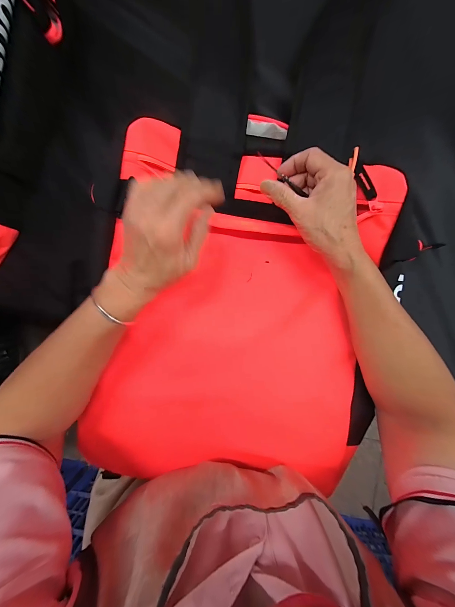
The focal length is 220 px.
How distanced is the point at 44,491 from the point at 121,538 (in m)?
0.08

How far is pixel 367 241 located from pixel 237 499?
329 millimetres

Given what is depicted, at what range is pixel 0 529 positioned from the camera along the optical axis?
14.8 cm

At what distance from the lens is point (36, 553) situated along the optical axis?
146 mm

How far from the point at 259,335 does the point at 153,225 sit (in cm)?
18.3

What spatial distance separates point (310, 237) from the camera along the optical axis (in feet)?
0.78

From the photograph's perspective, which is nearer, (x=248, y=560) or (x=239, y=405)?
(x=248, y=560)

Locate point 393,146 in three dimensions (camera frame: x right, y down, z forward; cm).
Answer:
(25.5, -24.1, 33.4)

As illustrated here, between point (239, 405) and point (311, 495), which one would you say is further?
point (239, 405)

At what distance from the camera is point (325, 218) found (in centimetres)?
22.5

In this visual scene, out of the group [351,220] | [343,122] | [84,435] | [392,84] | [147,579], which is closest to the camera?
[147,579]

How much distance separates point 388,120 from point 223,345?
0.44 meters

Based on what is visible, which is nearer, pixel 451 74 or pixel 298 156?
pixel 298 156

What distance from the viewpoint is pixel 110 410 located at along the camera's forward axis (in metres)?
0.29

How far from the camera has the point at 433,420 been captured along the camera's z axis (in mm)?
222

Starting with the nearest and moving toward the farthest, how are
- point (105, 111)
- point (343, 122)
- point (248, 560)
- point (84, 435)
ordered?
point (248, 560)
point (343, 122)
point (84, 435)
point (105, 111)

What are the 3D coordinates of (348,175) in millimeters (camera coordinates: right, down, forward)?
(121, -127, 217)

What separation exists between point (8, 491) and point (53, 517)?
3.9 cm

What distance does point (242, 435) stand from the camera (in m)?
0.27

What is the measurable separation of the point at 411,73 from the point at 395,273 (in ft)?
1.15

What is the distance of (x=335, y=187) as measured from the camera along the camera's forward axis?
0.719ft

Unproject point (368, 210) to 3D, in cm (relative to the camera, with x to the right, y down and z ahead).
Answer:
(16.9, -11.1, 26.0)

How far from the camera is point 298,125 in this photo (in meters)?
0.27
